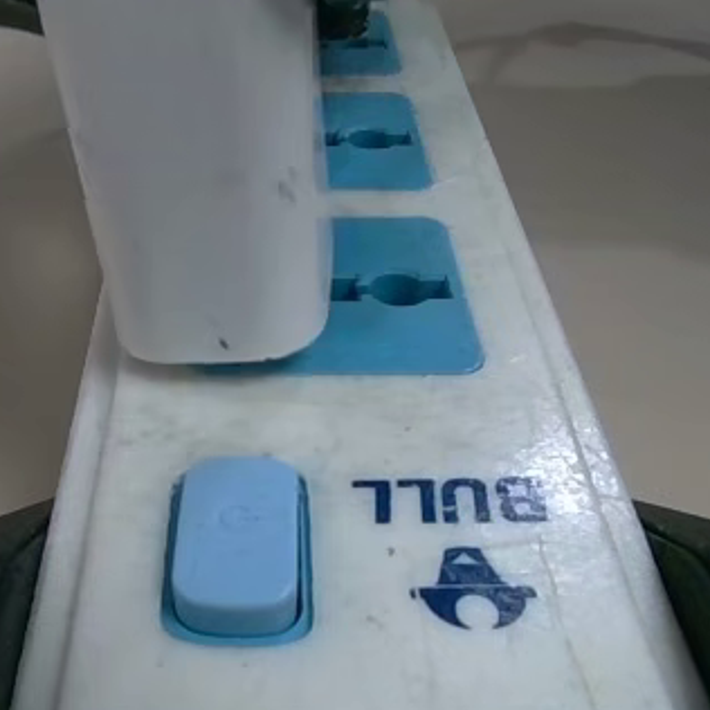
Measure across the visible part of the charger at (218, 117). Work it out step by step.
Real span: about 2.2 cm
Opposite edges: (75, 153), (319, 93)
Span in the image = sqrt((319 - 75)^2 + (153 - 93)^2) = 251 px
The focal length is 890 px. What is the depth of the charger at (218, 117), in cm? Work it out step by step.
Depth = focal length * real span / span in the image = 890 * 2.2 / 251 = 7.8 cm
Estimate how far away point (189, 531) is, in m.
0.08
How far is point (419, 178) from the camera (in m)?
0.13
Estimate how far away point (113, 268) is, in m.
0.09
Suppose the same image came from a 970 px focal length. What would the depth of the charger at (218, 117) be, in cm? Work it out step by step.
Depth = focal length * real span / span in the image = 970 * 2.2 / 251 = 8.5 cm
